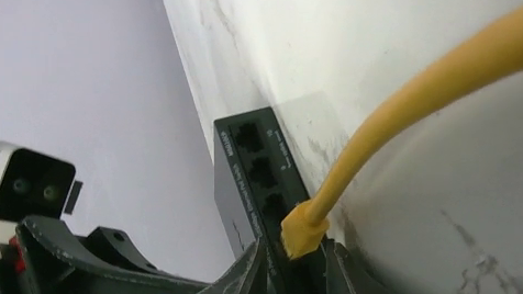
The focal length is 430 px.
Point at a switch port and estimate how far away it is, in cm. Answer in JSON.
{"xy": [274, 205], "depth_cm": 16.4}
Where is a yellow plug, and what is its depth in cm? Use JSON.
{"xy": [303, 235], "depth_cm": 13.9}
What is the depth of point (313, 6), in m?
0.11
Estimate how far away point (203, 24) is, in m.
0.27
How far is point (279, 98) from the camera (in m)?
0.17
